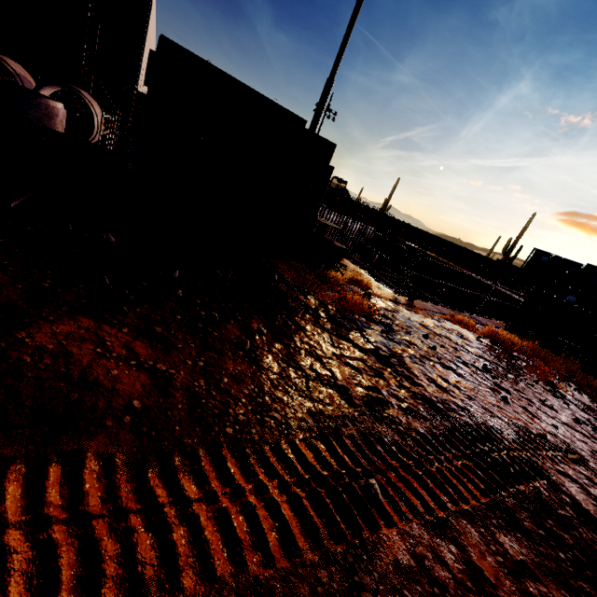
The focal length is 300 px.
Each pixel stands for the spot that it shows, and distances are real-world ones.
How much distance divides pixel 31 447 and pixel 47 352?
714 mm

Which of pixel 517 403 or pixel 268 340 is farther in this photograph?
pixel 517 403

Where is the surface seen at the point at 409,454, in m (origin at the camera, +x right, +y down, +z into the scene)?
(0.97, 1.37, 2.61)

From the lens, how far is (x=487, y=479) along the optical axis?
2773 millimetres

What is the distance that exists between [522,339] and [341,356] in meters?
8.53

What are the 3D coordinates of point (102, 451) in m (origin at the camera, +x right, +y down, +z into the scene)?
(-1.10, 0.86, 1.67)

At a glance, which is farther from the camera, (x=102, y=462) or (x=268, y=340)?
(x=268, y=340)

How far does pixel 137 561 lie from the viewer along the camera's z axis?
1.31m

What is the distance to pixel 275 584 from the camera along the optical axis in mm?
1443

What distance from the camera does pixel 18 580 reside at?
3.70 ft

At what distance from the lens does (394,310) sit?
695 centimetres

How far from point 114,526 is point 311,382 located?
2081mm

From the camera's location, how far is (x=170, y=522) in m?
1.48

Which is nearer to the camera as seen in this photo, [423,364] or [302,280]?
[423,364]

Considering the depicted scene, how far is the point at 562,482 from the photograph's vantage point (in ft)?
10.4

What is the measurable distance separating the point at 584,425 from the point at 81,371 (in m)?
7.63

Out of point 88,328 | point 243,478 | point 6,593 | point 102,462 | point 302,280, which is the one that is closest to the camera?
point 6,593

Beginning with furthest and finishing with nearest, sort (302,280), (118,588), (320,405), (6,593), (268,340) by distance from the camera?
(302,280) > (268,340) > (320,405) > (118,588) > (6,593)

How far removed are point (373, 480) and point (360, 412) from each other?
1008 mm

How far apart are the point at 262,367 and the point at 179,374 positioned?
0.85 metres

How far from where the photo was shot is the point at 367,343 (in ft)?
15.5

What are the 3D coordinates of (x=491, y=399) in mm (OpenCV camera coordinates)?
(2962, 1556, 4590)

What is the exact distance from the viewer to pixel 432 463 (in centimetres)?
286
